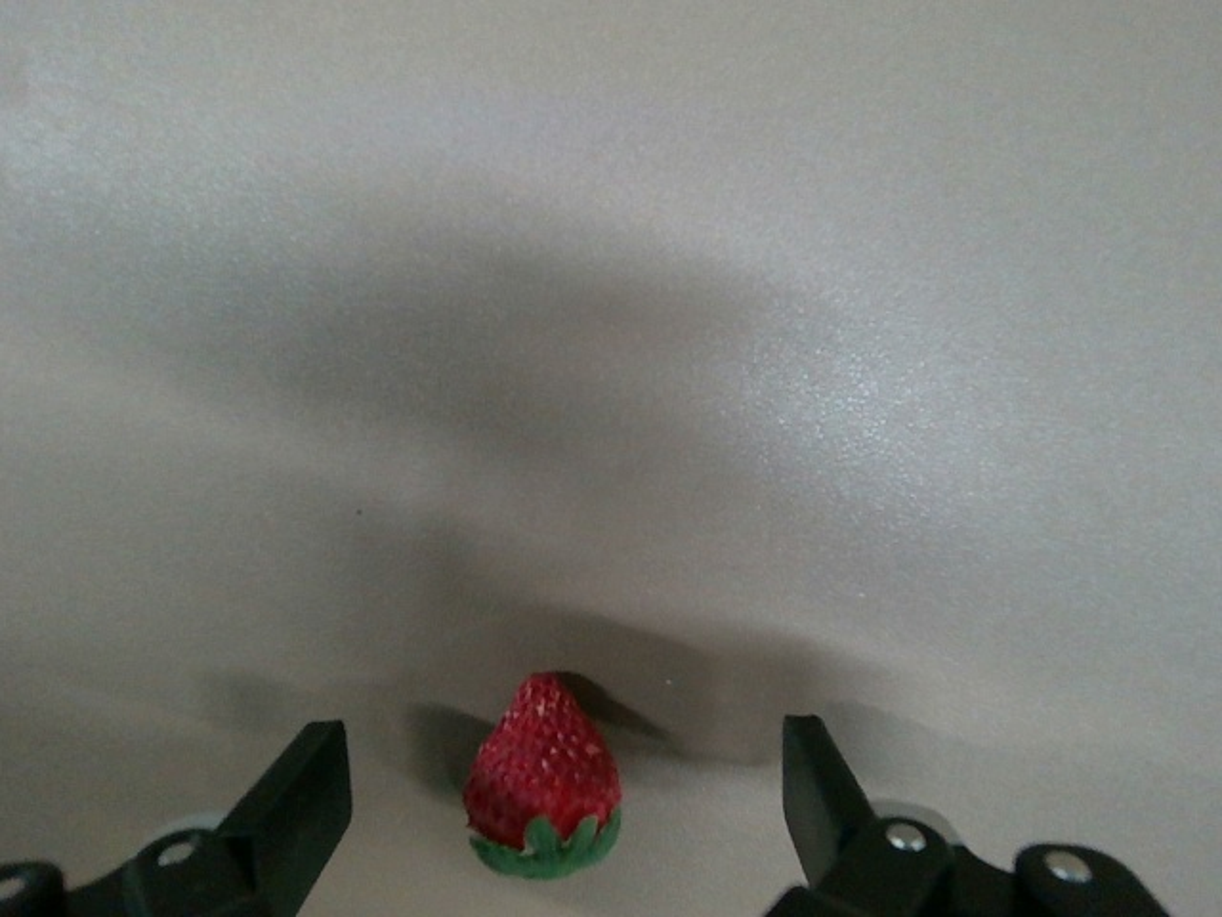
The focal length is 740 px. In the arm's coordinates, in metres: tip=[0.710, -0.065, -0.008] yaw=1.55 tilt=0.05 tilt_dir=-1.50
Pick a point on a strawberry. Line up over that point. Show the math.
Strawberry: pixel (541, 797)
Where the gripper would land: (567, 730)
Offset right in the image ≈ -0.002 m
Offset up in the image ≈ 0.001 m
Image right, in the arm's axes = (cos(yaw), sin(yaw)) = (cos(1.55), sin(1.55)) = (0.021, 1.000)
Image up, in the arm's axes = (-sin(yaw), cos(yaw)) = (-1.000, 0.021)
Move = offset right × image right + offset up × image up = -0.002 × (0.021, 1.000) + 0.001 × (-1.000, 0.021) = (-0.001, -0.002) m
Target = tip + move = (0.710, -0.065) + (-0.001, -0.002) = (0.709, -0.067) m
Distance to move = √((-0.001)² + (-0.002)²) = 0.002 m
Lined up already (within 0.02 m)? 0.002 < 0.02, so yes
